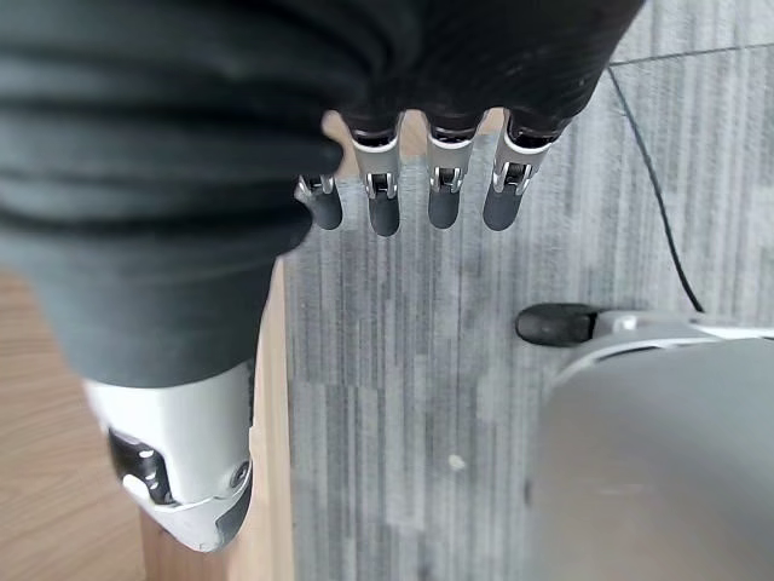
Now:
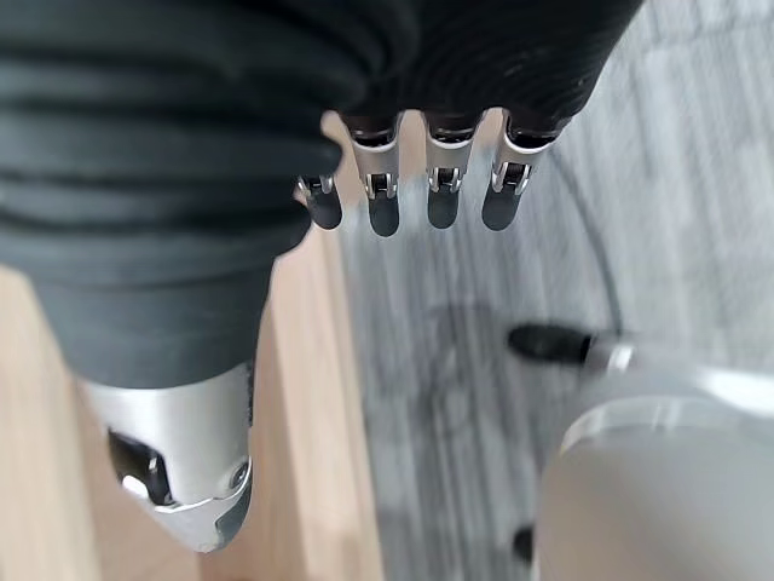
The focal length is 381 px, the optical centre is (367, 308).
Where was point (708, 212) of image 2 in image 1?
[612, 257]
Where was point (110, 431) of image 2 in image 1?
on the gripper
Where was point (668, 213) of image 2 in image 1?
[575, 253]
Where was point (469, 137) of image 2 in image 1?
on the gripper
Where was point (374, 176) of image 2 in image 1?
on the gripper
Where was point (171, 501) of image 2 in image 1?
on the gripper
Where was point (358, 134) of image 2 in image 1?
on the gripper
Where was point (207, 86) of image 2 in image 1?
on the gripper
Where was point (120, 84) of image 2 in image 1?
on the gripper
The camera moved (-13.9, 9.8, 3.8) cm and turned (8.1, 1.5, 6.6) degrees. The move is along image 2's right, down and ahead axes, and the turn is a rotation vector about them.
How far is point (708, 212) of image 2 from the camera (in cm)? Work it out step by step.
Same point in image 1: (612, 257)
Lens distortion: small
Corrected for the turn = (612, 257) rotated by (-8.1, -1.5, -6.6) degrees = (591, 285)
Disparity in x = 591 - 708 = -117 px
Pixels from centre = 591 - 367 = 224 px
Depth = (focal length * move right - pixels from centre * move ahead) / disparity = (381 * (-13.9) - 224 * 3.8) / (-117) = (-5295.9 - 851.2) / (-117) = -6147.1 / (-117) = 52.5 cm
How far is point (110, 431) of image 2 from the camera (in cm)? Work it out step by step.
Same point in image 1: it moves with the camera, so can't triangulate
Depth ≈ 5.8 cm
